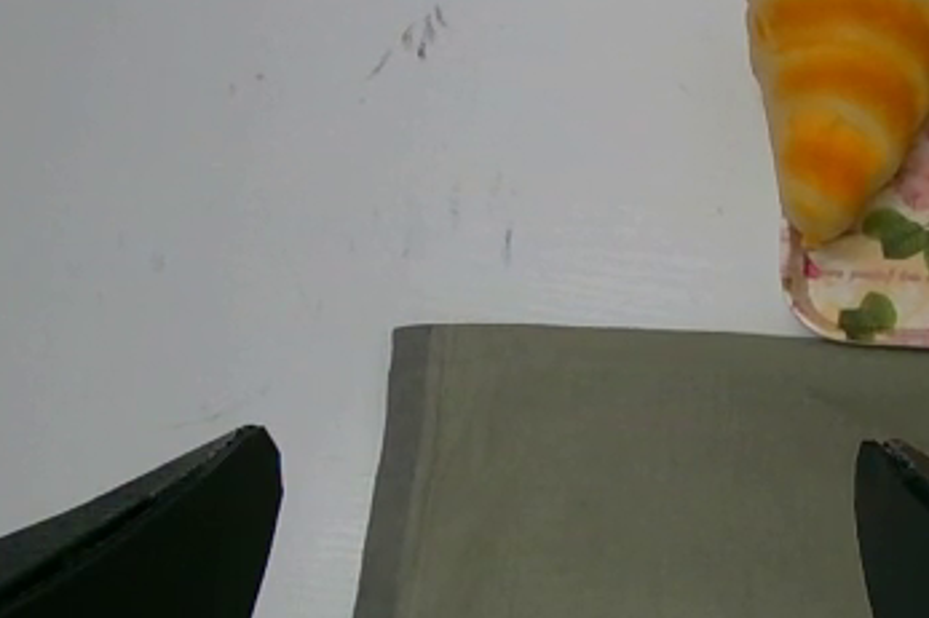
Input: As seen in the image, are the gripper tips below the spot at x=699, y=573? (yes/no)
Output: No.
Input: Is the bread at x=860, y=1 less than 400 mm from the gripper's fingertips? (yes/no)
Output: Yes.
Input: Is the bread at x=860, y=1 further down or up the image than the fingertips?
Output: Up.
